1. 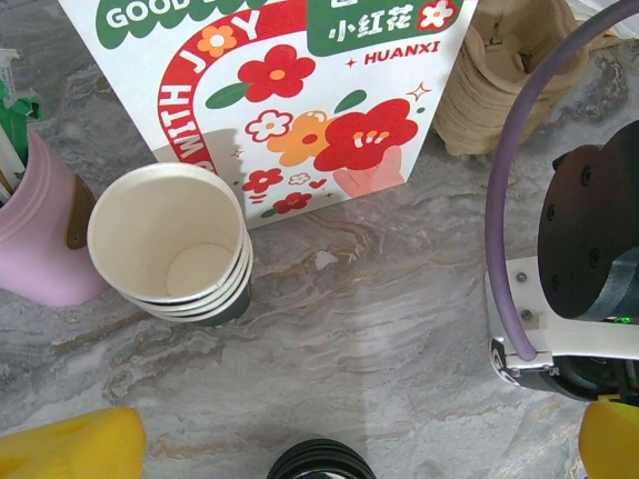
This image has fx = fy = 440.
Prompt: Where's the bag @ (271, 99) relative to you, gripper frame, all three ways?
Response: 5.5 cm left, 4.8 cm up and 22.4 cm forward, relative to the hand.

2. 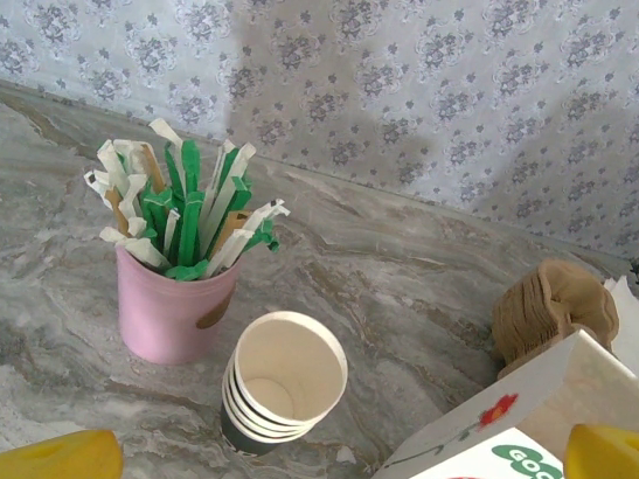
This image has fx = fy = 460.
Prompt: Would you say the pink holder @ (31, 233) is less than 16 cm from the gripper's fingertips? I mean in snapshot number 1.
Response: No.

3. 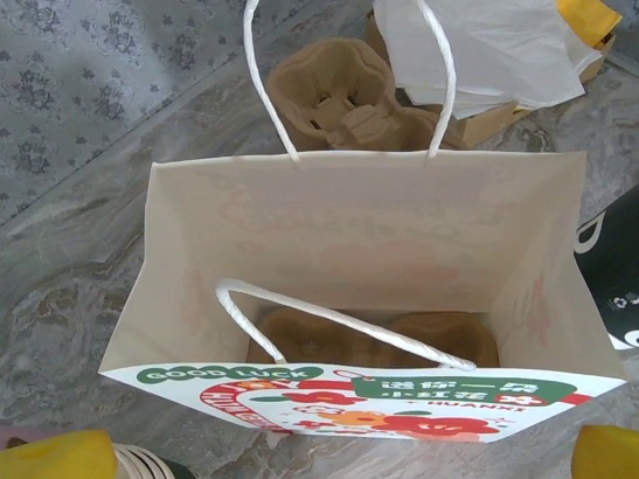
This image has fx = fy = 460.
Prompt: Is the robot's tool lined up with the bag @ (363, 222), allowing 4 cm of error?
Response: Yes.

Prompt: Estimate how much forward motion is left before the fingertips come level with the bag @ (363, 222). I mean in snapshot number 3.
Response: 20.0 cm ahead.

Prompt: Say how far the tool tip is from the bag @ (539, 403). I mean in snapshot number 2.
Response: About 20.2 cm straight-line.

